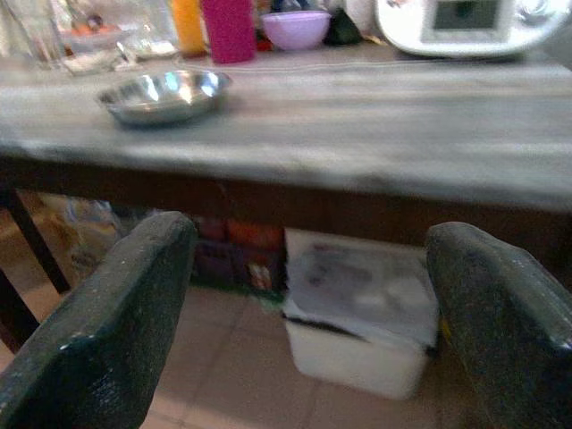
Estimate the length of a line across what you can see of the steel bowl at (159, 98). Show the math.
Physical span ≈ 13.5 cm
Endpoints: (103, 106), (225, 89)
Apparent span = √((225 − 103)² + (106 − 89)²) = 123 px
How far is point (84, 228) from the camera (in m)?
1.002
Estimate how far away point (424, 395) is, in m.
0.854
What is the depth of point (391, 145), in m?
0.317
